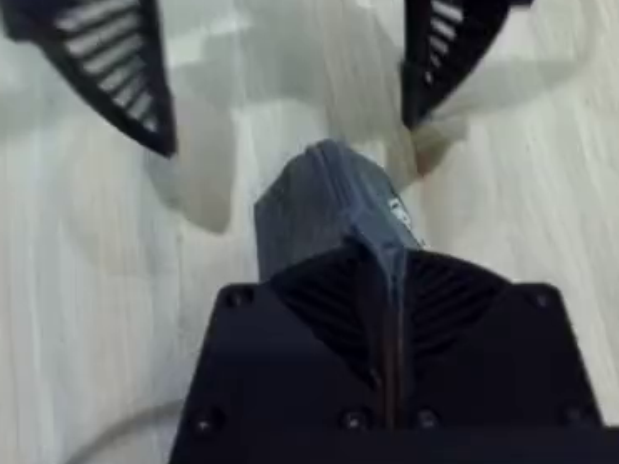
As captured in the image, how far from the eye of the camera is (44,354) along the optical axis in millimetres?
335

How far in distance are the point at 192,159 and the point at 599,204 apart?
0.243 m

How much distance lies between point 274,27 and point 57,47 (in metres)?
0.206

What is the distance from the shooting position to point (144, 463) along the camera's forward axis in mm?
326

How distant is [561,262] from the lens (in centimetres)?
34.6

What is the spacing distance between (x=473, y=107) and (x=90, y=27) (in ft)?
0.789

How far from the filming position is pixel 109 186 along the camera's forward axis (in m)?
0.352

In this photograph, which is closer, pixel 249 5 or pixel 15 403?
pixel 15 403

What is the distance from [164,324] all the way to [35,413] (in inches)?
2.90

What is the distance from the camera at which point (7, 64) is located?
0.364m

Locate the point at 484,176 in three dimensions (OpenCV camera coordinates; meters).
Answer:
(0.105, -0.033, 0.355)

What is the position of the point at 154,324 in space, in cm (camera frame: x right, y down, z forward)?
(-8.1, 4.9, 33.8)

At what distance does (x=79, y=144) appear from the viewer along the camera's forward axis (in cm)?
35.6

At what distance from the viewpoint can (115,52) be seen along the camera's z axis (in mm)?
198

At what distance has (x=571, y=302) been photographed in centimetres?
34.2

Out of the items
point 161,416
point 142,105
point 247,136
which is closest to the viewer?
point 142,105

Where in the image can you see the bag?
(329, 202)
